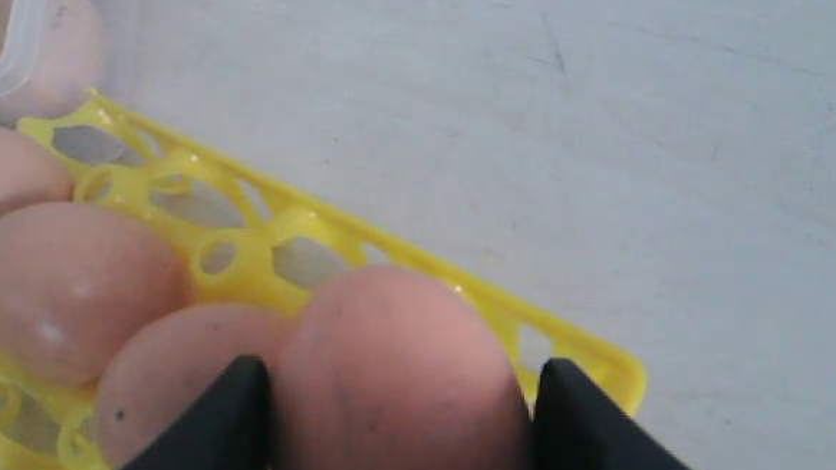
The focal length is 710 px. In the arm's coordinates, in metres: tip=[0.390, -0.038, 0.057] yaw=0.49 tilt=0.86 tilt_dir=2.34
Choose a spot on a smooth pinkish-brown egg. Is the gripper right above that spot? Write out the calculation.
Smooth pinkish-brown egg: at (397, 322)
Spot straight below the gripper: (406, 409)
Offset right in the image ≈ 0.003 m
Offset up in the image ≈ 0.010 m
Image right, in the arm's axes = (cos(yaw), sin(yaw)) = (cos(0.49), sin(0.49)) = (0.882, 0.471)
Image up, in the arm's axes = (-sin(yaw), cos(yaw)) = (-0.471, 0.882)
Move = offset right * image right + offset up * image up = 0.003 * (0.882, 0.471) + 0.010 * (-0.471, 0.882) = (-0.002, 0.010) m
Goal = tip + move = (0.390, -0.038) + (-0.002, 0.010) = (0.388, -0.028) m
Length of the move = sqrt((-0.002)^2 + 0.010^2) = 0.010 m
Lined up (within 0.02 m)? 0.010 < 0.02, so yes
